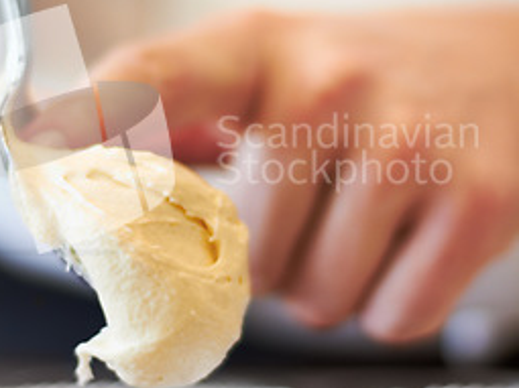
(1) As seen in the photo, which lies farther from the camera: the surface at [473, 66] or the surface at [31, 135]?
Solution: the surface at [473, 66]
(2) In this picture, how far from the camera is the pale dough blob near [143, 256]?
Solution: 0.339 m
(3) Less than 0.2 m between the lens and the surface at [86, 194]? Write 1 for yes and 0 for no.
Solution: 0
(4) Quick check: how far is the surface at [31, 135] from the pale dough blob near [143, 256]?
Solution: 0.036 m
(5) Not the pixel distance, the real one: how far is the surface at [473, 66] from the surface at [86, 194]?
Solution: 0.151 m
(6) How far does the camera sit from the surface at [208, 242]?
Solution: 0.351 m
